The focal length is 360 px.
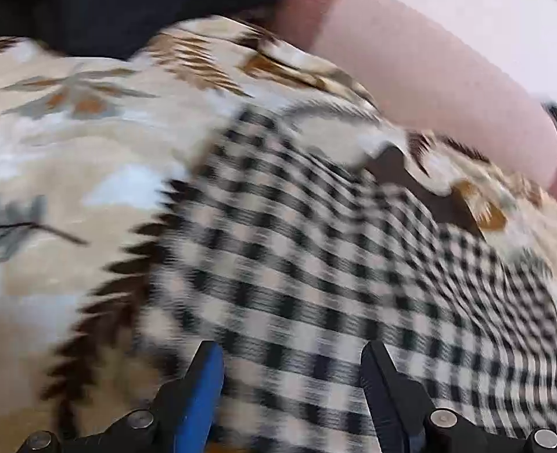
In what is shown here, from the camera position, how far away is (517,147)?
0.634m

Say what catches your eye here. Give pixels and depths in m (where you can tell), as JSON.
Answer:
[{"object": "checked garment", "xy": [327, 275]}, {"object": "pink bolster", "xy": [443, 60], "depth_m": 0.586}]

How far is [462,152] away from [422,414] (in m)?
0.664

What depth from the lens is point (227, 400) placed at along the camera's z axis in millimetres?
168

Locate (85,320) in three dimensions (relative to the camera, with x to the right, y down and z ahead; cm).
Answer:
(-10.4, 4.7, 16.6)

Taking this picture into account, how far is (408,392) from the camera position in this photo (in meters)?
0.081

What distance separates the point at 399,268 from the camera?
10.95 inches

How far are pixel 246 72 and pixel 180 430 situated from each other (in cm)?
48.1

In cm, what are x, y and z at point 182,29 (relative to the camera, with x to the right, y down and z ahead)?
(-14.2, -29.0, 45.5)

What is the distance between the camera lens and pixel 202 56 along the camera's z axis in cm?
43.2

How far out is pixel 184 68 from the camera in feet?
1.286

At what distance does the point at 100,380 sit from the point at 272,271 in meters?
0.128

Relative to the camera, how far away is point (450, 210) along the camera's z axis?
41.3 centimetres

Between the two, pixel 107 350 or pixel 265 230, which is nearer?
pixel 107 350

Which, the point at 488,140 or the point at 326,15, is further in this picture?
the point at 488,140

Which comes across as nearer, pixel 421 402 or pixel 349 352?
pixel 421 402

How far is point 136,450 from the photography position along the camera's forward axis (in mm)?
60

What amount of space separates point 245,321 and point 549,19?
1073mm
